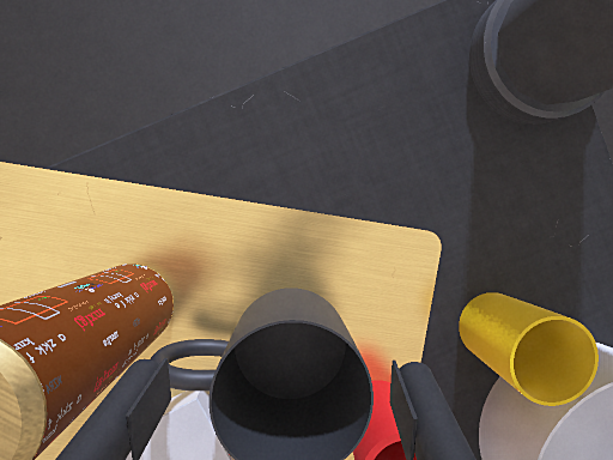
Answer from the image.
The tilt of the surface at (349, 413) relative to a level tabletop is 90 degrees.
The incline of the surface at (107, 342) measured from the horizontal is 90 degrees.
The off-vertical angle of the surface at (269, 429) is 1 degree.
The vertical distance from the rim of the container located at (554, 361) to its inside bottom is 0.056 meters.
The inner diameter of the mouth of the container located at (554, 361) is 0.045 meters.
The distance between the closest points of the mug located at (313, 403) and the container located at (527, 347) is 0.076 meters.
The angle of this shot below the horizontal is 85 degrees.
